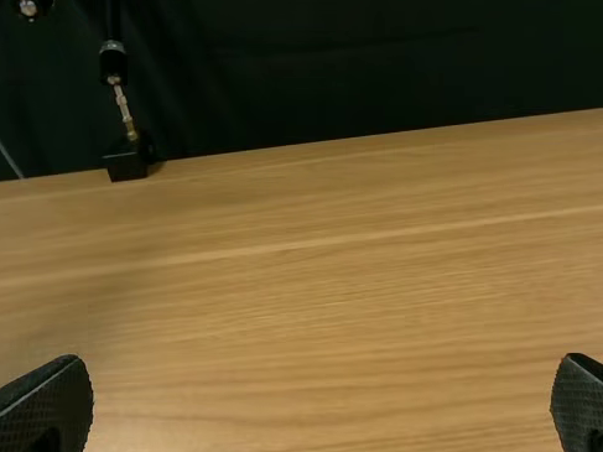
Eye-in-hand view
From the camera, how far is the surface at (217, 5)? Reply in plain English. From where the picture was taken, the surface at (217, 5) is about 632 millimetres away.
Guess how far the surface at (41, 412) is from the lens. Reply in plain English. In camera coordinates, the surface at (41, 412) has a depth of 83 millimetres.
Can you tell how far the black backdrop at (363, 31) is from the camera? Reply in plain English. The black backdrop at (363, 31) is at a depth of 644 millimetres.
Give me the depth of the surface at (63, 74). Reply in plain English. The camera sees the surface at (63, 74) at a depth of 673 millimetres.
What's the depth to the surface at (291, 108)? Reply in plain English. Relative to the camera, the surface at (291, 108) sits at a depth of 703 millimetres.
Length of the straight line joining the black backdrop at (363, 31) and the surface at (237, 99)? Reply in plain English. The direct distance between the black backdrop at (363, 31) and the surface at (237, 99) works out to 204 millimetres.
